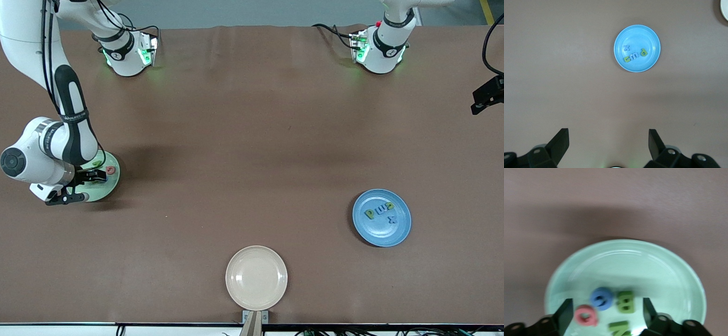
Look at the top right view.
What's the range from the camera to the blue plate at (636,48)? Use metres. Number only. 0.603
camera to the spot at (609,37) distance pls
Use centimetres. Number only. 60.3
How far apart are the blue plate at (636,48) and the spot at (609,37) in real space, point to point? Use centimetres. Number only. 13.1
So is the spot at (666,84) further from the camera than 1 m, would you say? No
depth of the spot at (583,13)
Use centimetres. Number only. 58.9
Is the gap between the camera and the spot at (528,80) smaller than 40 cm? No
